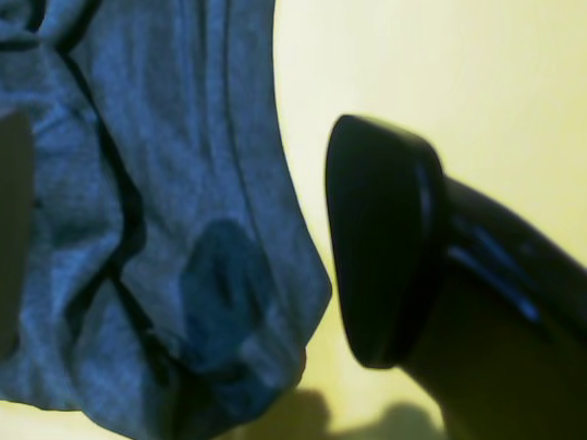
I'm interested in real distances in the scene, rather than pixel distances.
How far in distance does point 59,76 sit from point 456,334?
0.602 ft

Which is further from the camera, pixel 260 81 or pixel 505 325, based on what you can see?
pixel 260 81

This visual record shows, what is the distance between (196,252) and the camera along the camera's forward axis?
21.2cm

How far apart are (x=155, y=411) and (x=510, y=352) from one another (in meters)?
0.146

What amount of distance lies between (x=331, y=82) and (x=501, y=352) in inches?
6.39

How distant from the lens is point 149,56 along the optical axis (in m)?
0.218

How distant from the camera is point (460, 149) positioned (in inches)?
8.90

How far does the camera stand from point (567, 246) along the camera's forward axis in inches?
8.88

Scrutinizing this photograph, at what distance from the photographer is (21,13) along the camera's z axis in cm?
21.4

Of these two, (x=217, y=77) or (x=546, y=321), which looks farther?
(x=217, y=77)

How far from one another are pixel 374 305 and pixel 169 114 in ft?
0.473

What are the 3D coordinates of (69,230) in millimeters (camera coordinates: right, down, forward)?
(-82, 4, 208)

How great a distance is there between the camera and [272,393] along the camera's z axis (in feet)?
0.669

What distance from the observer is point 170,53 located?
0.219 metres

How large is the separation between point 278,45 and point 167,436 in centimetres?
14.4

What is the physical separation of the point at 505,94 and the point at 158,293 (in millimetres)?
143

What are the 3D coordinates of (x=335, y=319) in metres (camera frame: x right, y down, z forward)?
(0.013, 0.034, 0.215)

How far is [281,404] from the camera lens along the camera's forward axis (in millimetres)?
210

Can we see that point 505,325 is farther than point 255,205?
No

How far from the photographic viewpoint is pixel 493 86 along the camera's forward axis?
0.754 feet

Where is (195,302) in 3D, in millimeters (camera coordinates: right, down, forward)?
(-35, 29, 209)
